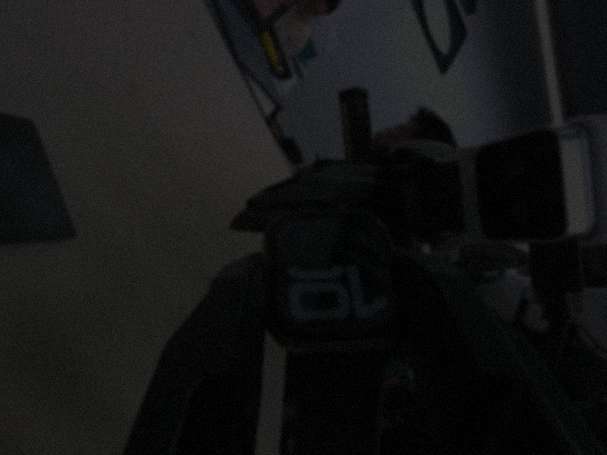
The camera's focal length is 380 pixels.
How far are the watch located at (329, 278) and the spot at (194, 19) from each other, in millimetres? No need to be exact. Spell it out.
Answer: Four hundred eighty-three millimetres
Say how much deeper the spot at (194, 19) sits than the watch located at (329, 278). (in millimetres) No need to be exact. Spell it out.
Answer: Three hundred seventy-two millimetres
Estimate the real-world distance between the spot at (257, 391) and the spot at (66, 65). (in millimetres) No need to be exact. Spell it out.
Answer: Two hundred thirty-five millimetres
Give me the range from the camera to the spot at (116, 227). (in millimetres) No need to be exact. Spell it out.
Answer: Two hundred eight millimetres
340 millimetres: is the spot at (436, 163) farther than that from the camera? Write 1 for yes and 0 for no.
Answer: 0
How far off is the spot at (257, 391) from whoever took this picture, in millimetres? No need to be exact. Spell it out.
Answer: Eighty-one millimetres
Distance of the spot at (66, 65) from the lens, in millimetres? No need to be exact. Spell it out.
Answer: Two hundred twenty-two millimetres
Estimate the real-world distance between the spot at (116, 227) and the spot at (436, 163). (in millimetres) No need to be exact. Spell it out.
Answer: One hundred seventy-two millimetres
